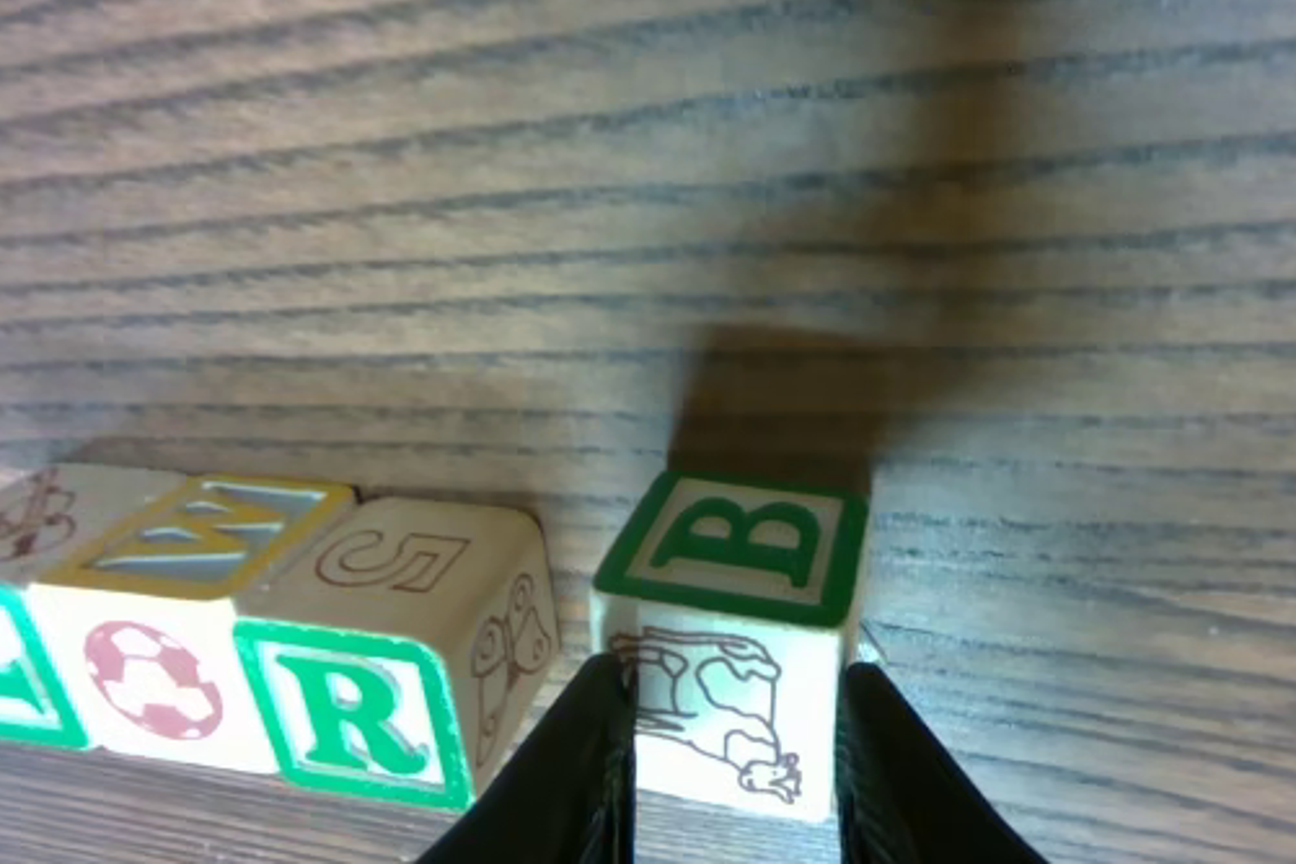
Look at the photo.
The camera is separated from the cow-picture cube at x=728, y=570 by 97 mm.
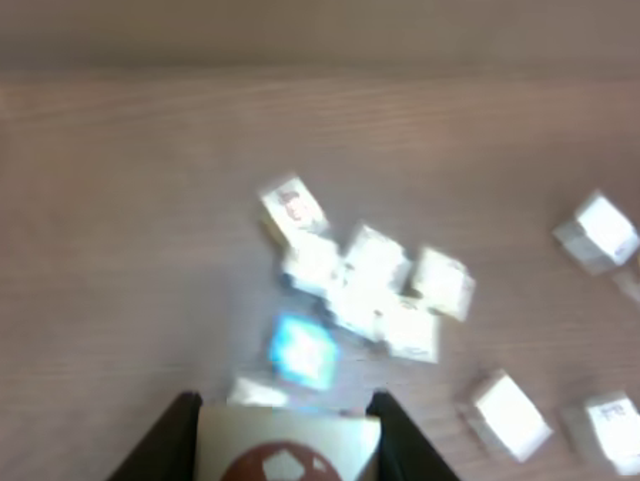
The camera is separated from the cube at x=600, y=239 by 311 mm.
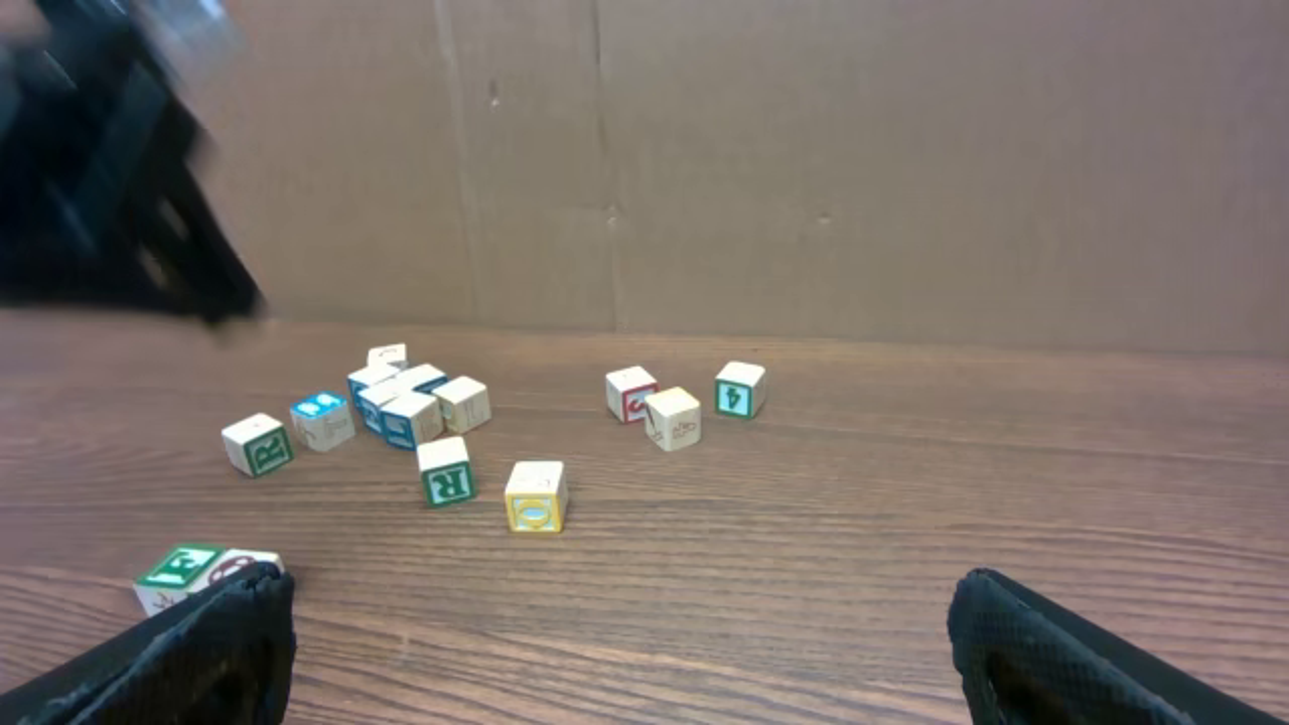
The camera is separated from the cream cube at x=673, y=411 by 446 mm.
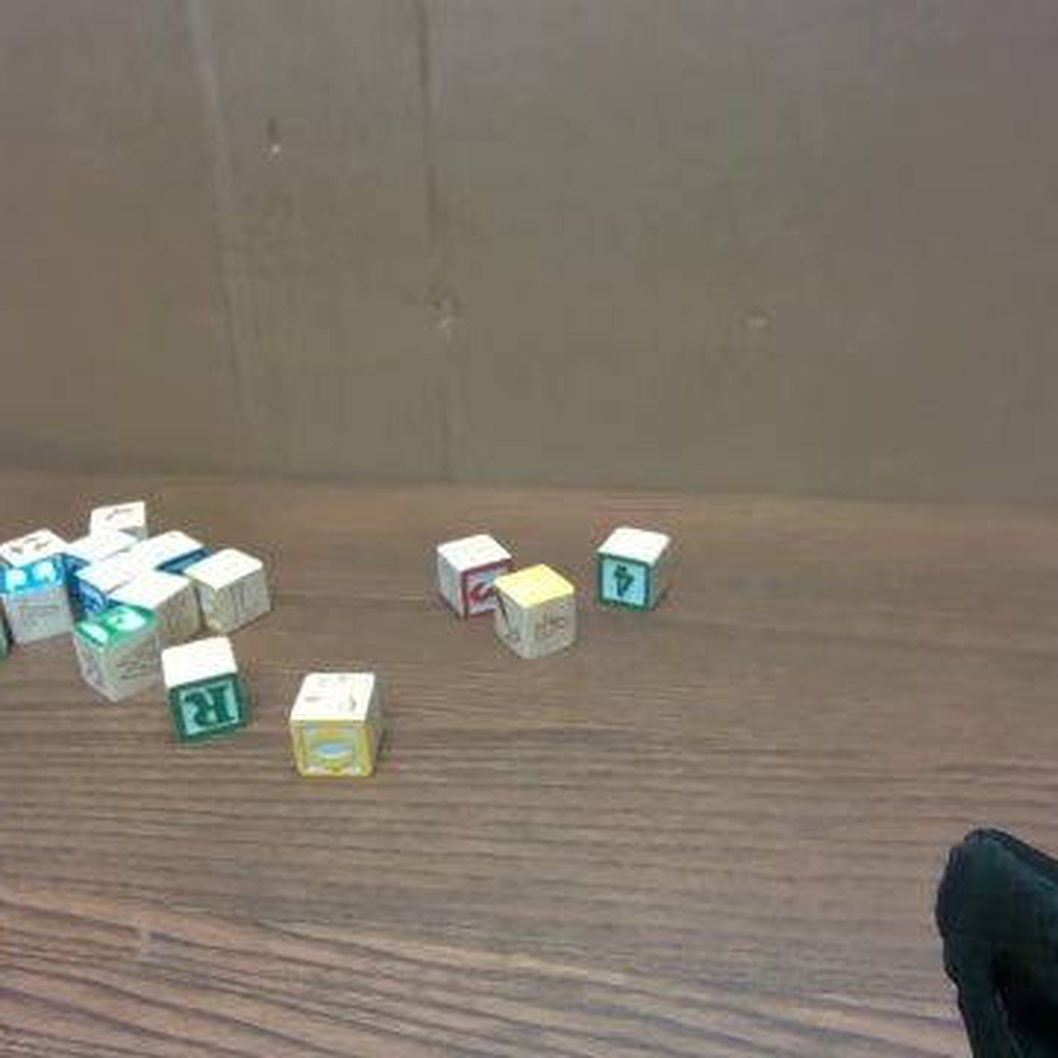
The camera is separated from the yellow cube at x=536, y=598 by 444 mm.
